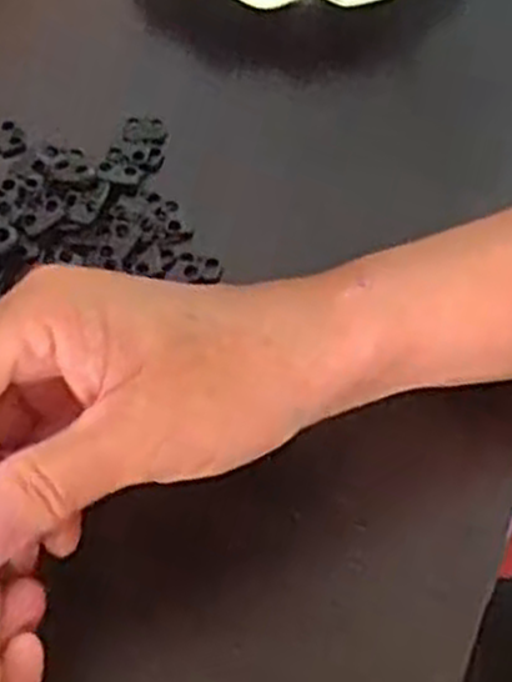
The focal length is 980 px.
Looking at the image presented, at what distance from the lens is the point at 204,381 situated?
26.7 centimetres

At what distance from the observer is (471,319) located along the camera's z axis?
298 mm

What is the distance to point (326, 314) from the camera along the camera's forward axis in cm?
28.0

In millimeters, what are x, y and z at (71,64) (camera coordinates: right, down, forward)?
(-89, -133, 462)

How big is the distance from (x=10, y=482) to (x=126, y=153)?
0.618 ft

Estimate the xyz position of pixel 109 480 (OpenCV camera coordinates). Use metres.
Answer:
(-0.039, 0.036, 0.268)

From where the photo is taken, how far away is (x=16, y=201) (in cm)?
39.1

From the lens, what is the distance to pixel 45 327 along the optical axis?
262 millimetres

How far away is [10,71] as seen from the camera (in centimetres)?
45.2

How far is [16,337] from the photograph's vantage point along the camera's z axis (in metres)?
0.261

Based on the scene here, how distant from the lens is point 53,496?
0.264 meters

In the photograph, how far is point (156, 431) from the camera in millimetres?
267

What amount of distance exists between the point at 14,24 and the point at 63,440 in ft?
0.940

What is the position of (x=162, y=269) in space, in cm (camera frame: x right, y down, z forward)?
(-3.6, -2.8, 38.2)
